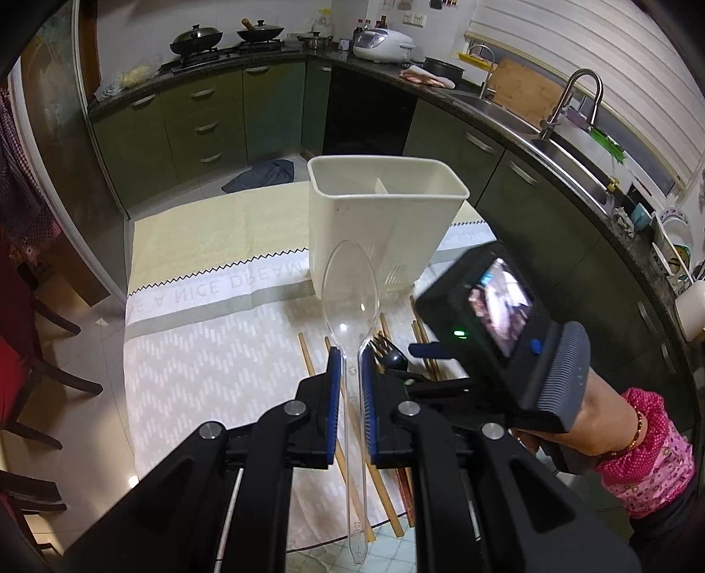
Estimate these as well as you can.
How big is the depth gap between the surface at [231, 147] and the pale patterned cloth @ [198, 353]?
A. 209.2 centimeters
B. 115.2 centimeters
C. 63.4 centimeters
B.

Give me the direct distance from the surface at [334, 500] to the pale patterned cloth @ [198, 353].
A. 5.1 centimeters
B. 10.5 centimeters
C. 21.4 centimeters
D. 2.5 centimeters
C.

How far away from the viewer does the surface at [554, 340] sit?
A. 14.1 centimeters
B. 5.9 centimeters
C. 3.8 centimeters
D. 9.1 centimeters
A.

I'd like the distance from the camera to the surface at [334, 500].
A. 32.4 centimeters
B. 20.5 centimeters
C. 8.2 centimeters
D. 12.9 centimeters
B.

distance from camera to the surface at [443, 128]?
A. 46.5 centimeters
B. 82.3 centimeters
B.

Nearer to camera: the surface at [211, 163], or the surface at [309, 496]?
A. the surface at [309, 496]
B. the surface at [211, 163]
A.

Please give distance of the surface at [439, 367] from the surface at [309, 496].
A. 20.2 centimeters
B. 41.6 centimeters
A.

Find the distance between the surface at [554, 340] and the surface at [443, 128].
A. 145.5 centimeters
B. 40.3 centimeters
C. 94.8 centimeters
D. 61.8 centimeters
C.

